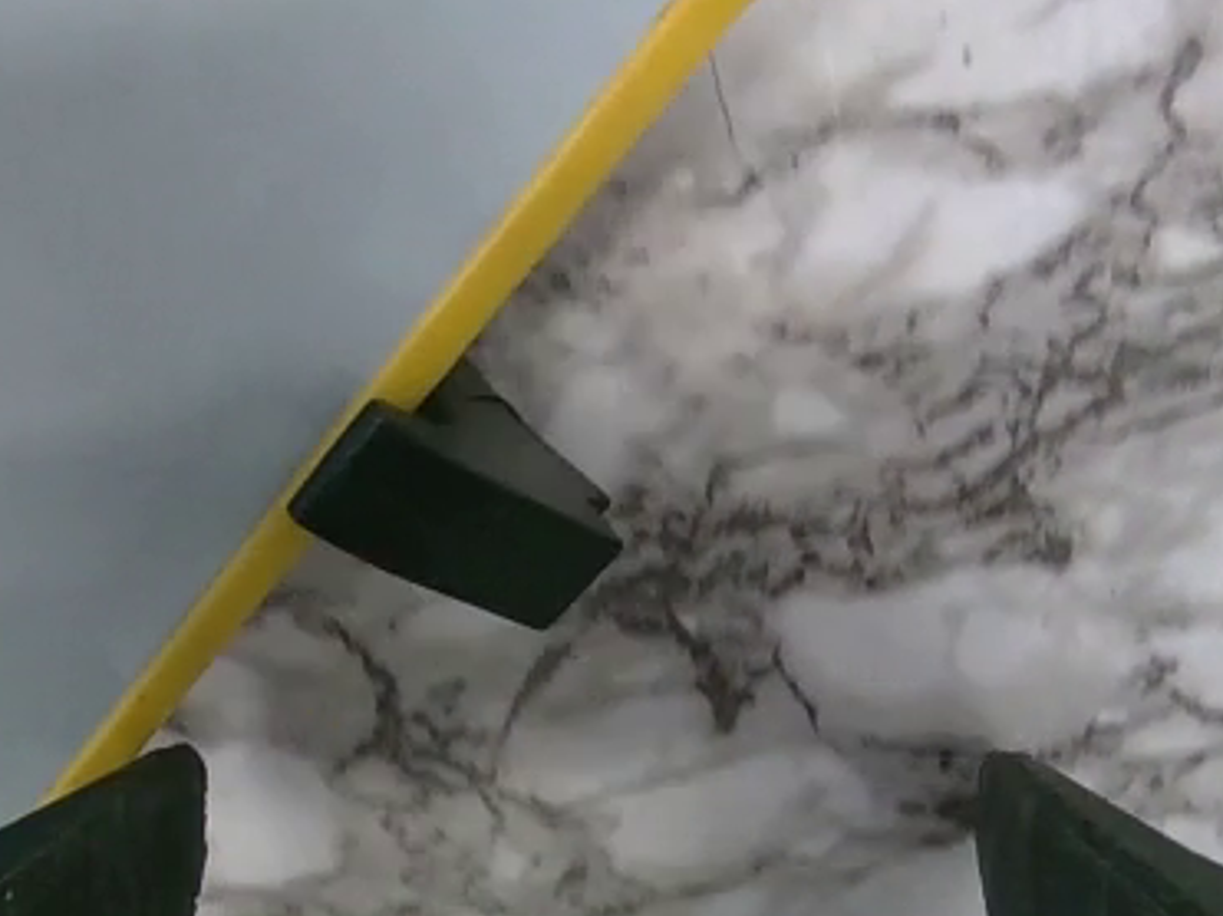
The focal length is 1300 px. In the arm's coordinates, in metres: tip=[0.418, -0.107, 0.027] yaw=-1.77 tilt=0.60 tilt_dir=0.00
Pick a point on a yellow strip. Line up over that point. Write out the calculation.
Yellow strip: at (641, 100)
Spot straight below the gripper: (602, 751)
Gap right in the image ≈ 0.009 m
Gap up in the image ≈ 0.072 m
Image right, in the arm's axes = (cos(yaw), sin(yaw)) = (cos(-1.77), sin(-1.77)) = (-0.198, -0.980)
Image up, in the arm's axes = (-sin(yaw), cos(yaw)) = (0.980, -0.198)
Move = gap right * image right + gap up * image up = 0.009 * (-0.198, -0.980) + 0.072 * (0.980, -0.198) = (0.069, -0.023) m
New position = tip + move = (0.418, -0.107) + (0.069, -0.023) = (0.487, -0.130) m
Length of the move = sqrt(0.069^2 + (-0.023)^2) = 0.073 m
Lined up before the move (within 0.02 m)? 0.073 >= 0.02, so no
